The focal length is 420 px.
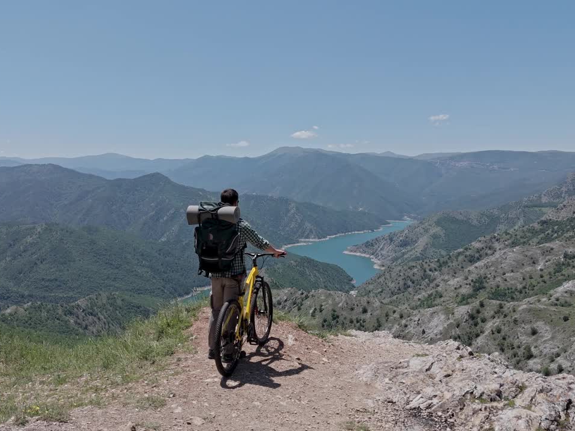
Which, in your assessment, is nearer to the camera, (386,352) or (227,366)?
(227,366)

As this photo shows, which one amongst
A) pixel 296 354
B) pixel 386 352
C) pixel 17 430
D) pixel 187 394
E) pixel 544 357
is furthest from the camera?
pixel 544 357

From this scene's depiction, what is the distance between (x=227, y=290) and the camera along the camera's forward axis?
787 cm

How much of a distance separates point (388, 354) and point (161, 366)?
20.5 feet

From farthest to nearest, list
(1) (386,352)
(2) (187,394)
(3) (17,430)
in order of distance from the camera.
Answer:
(1) (386,352) > (2) (187,394) > (3) (17,430)

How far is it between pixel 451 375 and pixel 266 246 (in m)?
4.56

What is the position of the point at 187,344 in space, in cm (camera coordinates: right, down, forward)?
(-228, 296, 946)

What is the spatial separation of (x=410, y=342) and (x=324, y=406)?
30.7 ft

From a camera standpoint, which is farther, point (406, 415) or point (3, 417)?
point (406, 415)

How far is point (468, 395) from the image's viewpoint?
7512 mm

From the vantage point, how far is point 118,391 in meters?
7.42

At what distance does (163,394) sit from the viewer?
7033mm

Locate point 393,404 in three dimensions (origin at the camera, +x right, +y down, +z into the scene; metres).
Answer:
(1.93, 3.47, 7.64)

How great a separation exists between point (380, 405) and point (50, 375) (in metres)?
6.83

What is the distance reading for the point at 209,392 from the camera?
713 centimetres

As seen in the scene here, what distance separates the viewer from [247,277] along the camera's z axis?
334 inches

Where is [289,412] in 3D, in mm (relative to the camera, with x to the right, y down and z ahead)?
(27, 3199, 6742)

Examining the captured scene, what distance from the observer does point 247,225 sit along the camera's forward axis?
26.1ft

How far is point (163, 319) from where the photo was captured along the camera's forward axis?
36.7ft

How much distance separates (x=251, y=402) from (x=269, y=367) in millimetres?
1590

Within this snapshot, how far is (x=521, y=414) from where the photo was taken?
6856 millimetres

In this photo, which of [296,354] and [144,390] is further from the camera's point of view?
[296,354]

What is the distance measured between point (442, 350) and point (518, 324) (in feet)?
255
